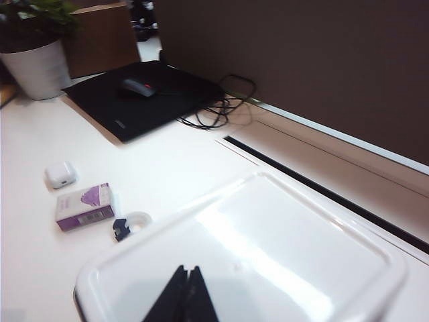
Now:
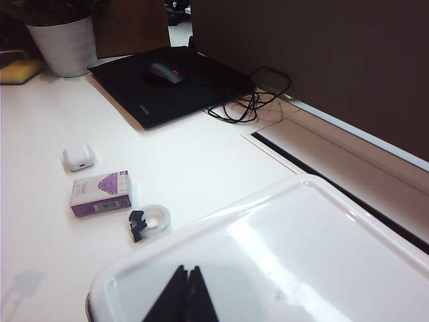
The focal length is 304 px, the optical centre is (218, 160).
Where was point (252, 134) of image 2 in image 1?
[224, 138]
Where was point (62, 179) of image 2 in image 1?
[46, 197]
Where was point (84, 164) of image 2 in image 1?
[66, 181]
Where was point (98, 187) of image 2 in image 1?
[81, 200]
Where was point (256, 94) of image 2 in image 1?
[226, 100]
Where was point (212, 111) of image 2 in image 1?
[185, 119]
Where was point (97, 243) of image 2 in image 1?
[84, 252]
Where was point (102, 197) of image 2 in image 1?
[85, 210]
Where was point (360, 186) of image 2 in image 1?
[323, 176]
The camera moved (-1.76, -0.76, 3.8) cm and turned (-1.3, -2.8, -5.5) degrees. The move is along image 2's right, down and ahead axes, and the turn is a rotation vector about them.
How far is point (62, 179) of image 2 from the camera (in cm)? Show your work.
Same point in image 1: (46, 197)
Lens distortion: small
Corrected for the turn = (46, 197) rotated by (1.3, 2.8, 5.5) degrees = (63, 174)
Parallax in y = 174 - 179 = -5 px, too small to triangulate
Depth ≈ 52.6 cm
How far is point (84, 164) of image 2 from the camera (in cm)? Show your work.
Same point in image 1: (66, 181)
Lens distortion: small
Corrected for the turn = (66, 181) rotated by (1.3, 2.8, 5.5) degrees = (83, 160)
Parallax in y = 160 - 164 = -4 px, too small to triangulate
Depth ≈ 54.5 cm
